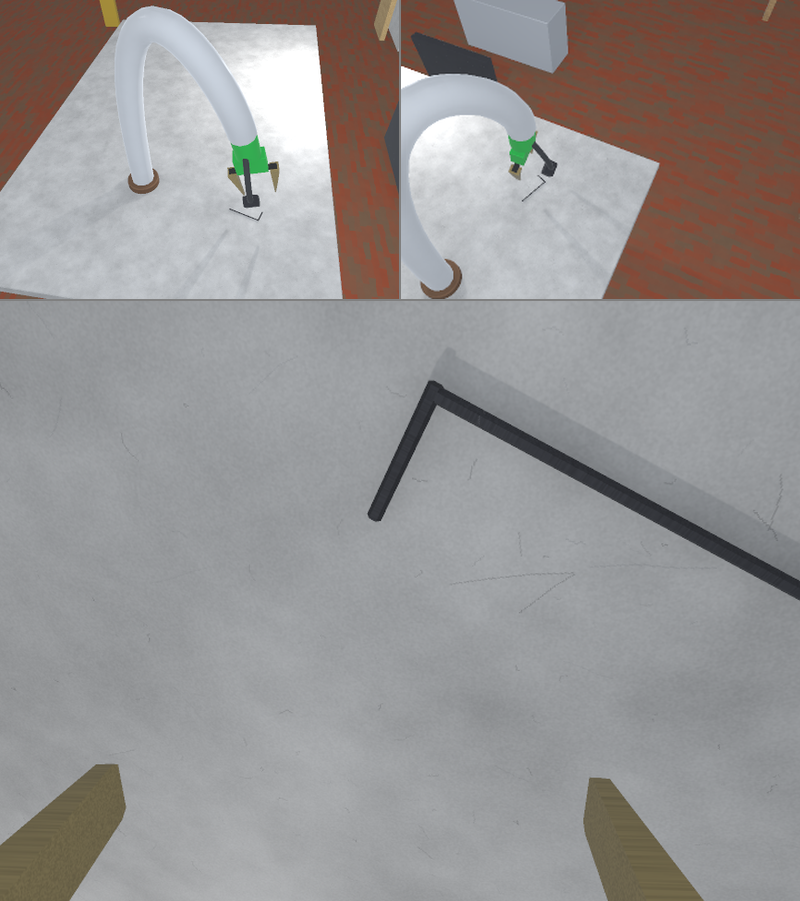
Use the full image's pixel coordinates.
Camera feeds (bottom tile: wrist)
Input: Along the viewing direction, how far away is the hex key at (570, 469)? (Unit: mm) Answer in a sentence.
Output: Along the camera's viewing axis, the hex key at (570, 469) is 111 millimeters out.
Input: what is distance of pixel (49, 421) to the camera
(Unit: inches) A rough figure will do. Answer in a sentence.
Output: Pixel (49, 421) sits 5 inches from the camera.
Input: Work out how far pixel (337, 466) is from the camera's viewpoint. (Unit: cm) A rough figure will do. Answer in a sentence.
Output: The camera sees pixel (337, 466) at a depth of 12 centimeters.
